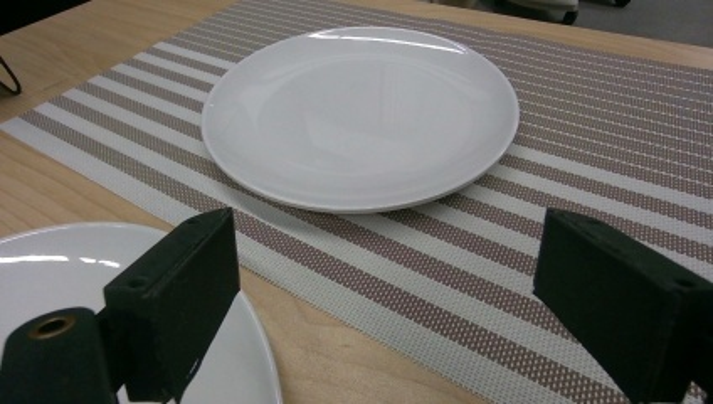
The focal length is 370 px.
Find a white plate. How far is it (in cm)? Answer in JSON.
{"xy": [362, 116], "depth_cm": 24.9}
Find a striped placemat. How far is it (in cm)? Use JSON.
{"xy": [419, 271], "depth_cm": 17.2}
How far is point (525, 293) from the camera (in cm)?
16.2
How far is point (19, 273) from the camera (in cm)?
16.3
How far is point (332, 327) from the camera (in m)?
0.156
